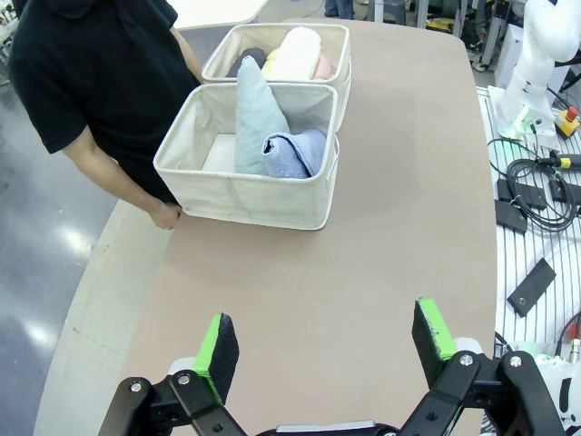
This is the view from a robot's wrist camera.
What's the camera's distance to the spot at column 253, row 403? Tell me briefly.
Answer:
44.3 cm or so.
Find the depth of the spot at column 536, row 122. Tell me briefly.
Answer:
74.4 cm or so.
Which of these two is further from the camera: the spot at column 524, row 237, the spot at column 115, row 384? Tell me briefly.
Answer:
My answer is the spot at column 115, row 384.
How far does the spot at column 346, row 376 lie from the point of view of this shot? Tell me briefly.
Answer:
Maybe 44.9 cm.
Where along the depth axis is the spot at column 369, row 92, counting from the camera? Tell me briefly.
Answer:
That's 72.7 cm.
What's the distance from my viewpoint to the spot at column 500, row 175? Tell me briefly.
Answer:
The depth is 74.1 cm.
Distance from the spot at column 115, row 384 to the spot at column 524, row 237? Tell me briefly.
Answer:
About 168.1 cm apart.
